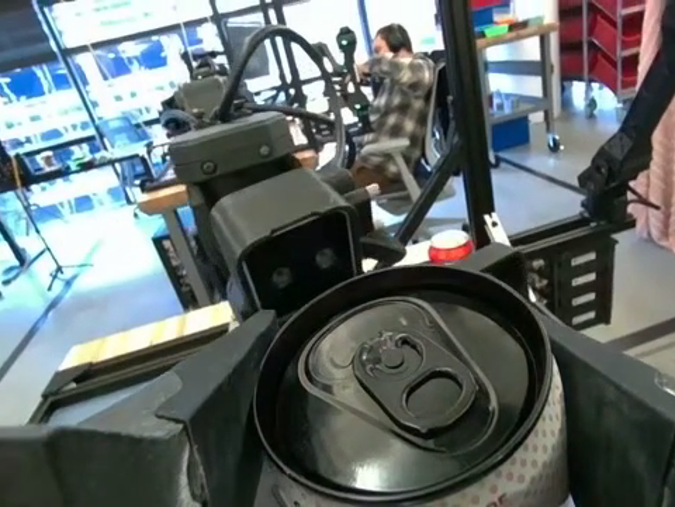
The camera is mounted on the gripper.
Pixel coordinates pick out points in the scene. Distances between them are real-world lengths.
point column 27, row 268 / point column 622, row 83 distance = 6.04 m
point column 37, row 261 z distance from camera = 4.39 m
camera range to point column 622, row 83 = 4.51 m
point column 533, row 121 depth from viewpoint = 4.80 m
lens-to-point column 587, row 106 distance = 4.69 m
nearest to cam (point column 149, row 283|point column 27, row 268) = Point column 149, row 283
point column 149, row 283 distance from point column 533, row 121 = 4.10 m
